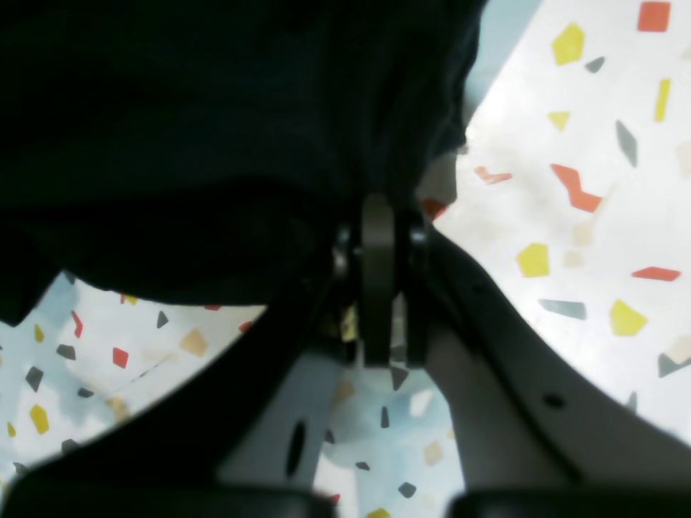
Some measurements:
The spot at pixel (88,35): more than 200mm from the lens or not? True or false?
False.
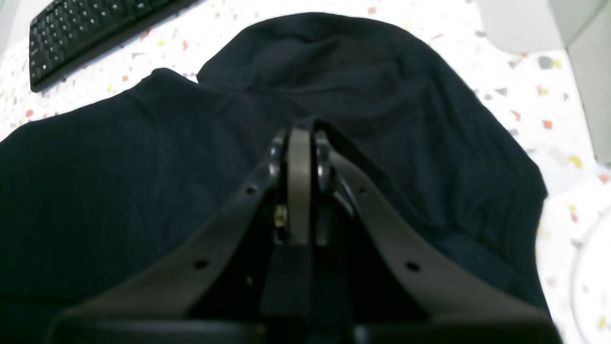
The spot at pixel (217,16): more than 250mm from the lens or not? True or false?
True.
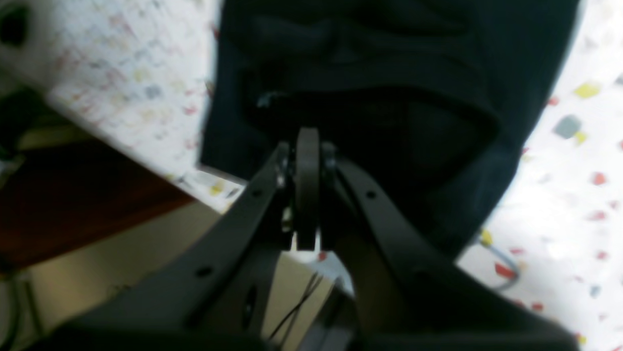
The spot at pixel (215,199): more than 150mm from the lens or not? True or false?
True.
